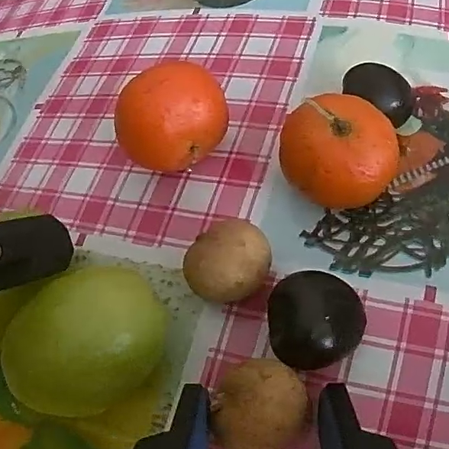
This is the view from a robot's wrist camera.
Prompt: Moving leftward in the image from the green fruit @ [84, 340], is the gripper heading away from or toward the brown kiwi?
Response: away from

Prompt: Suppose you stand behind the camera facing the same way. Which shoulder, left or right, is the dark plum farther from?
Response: left

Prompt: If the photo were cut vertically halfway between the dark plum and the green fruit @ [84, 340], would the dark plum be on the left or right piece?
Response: right

